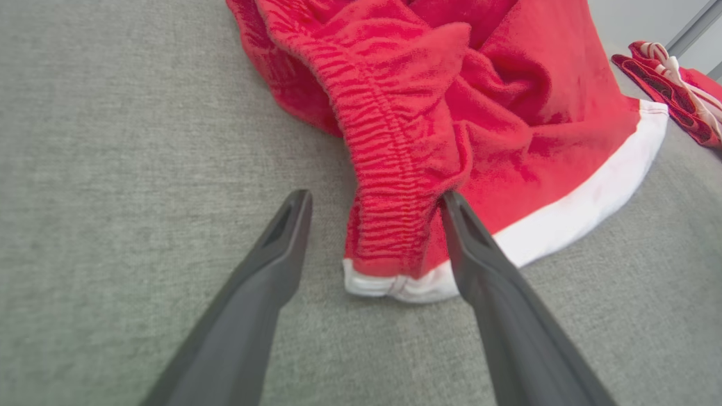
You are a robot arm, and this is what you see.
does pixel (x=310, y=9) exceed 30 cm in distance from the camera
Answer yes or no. no
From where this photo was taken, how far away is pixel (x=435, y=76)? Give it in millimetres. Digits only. 111
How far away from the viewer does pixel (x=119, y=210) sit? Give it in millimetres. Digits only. 109
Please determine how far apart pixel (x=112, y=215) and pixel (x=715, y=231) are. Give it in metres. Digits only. 0.35
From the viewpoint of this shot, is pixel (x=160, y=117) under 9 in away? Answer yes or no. yes
